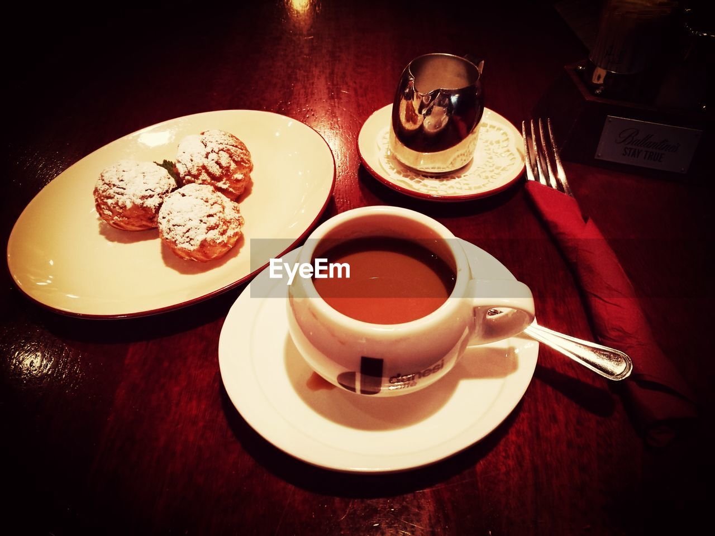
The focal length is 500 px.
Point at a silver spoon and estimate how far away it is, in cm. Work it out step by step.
Pixel: (582, 352)
Opposite edges: (489, 311), (630, 370)
Span in pixels = sqrt((630 - 489)^2 + (370 - 311)^2) = 153 px
Real span: about 7.7 cm
Depth = focal length * real span / span in pixels = 500 * 7.7 / 153 = 25.2 cm
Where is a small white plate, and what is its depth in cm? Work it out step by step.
Pixel: (138, 259)
Opposite edges: (13, 276), (333, 161)
Span in pixels = sqrt((333 - 13)^2 + (276 - 161)^2) = 340 px
Real span: about 23.7 cm
Depth = focal length * real span / span in pixels = 500 * 23.7 / 340 = 34.9 cm
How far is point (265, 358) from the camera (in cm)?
25.4
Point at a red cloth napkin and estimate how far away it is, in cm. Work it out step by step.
Pixel: (618, 318)
Opposite edges: (533, 181), (676, 431)
Span in pixels = sqrt((676 - 533)^2 + (431 - 181)^2) = 288 px
Real span: about 15.9 cm
Depth = focal length * real span / span in pixels = 500 * 15.9 / 288 = 27.6 cm
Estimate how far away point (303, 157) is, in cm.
39.4
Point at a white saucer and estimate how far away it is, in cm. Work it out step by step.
Pixel: (362, 416)
Opposite edges: (223, 380), (515, 406)
Span in pixels = sqrt((515 - 223)^2 + (406 - 380)^2) = 293 px
Real span: about 13.8 cm
Depth = focal length * real span / span in pixels = 500 * 13.8 / 293 = 23.5 cm
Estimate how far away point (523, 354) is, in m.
0.252
